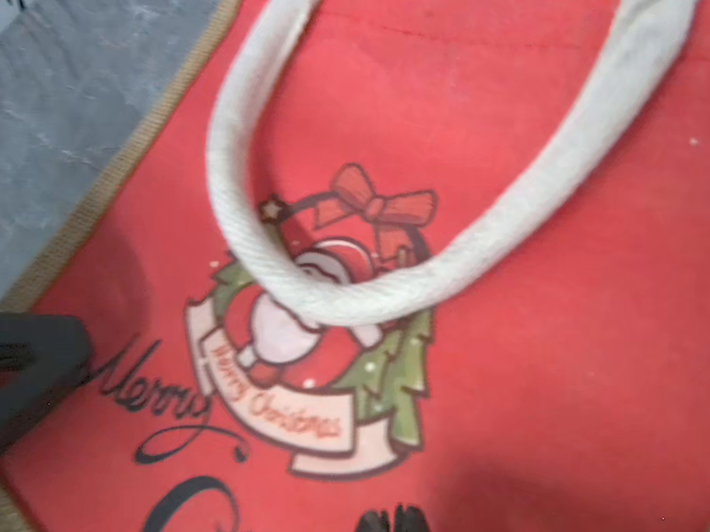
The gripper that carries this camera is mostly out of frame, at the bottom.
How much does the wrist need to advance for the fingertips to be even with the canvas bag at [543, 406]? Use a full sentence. The remaining forward travel before the fingers are even with the canvas bag at [543, 406] is 3.2 centimetres.
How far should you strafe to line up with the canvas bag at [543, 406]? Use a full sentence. Taken left-right from the claw, the canvas bag at [543, 406] is located 4.0 centimetres right.
